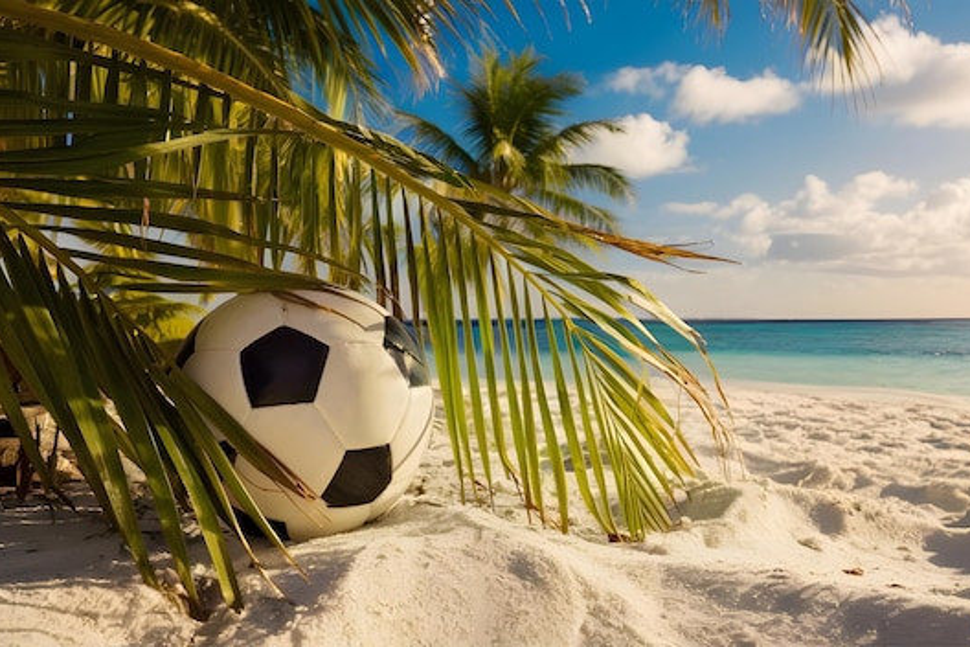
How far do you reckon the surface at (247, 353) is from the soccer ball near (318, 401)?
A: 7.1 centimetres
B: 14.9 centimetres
A
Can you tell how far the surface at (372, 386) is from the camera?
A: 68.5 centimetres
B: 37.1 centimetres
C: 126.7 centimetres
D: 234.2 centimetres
A
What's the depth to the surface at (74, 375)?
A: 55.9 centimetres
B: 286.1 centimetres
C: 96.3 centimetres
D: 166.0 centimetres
A
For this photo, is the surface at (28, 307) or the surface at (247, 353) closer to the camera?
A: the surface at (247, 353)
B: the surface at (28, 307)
B
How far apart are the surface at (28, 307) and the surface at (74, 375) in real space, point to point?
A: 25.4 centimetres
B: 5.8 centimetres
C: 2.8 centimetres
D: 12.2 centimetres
B
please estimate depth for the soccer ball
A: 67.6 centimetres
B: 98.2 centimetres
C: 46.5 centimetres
A
